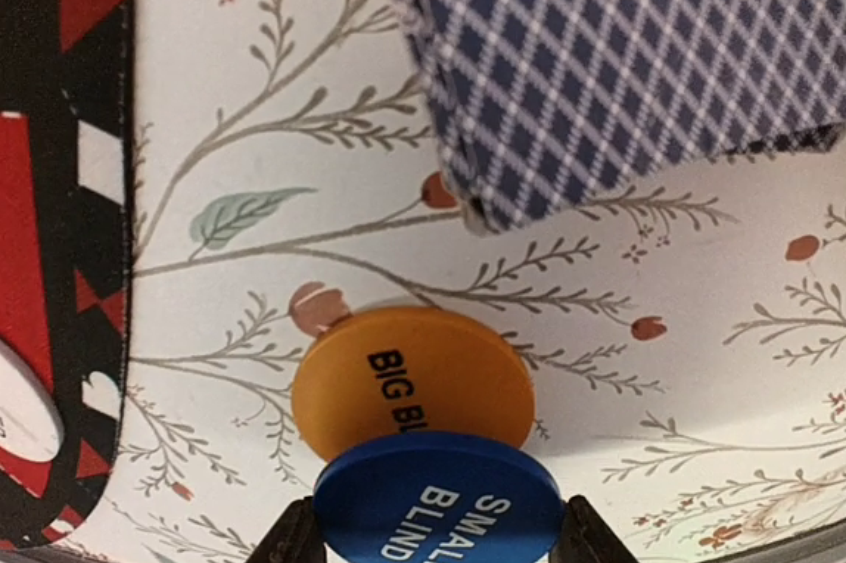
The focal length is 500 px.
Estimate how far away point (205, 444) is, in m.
0.106
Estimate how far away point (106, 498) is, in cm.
12.3
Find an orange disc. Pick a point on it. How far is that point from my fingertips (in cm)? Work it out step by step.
Where the fingertips would meet: at (439, 522), depth ≈ 9.3 cm
Orange disc: at (406, 369), depth ≈ 8.8 cm
Forward = object depth - fingertip depth = 8.8 - 9.3 = -0.5 cm
Right of the fingertips ≈ -0.6 cm
Down from the fingertips ≈ -3.4 cm
Distance = sqrt(forward^2 + right^2 + down^2) = sqrt((-0.5)^2 + (-0.6)^2 + (-3.4)^2) = 3.5 cm
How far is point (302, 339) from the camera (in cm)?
9.1
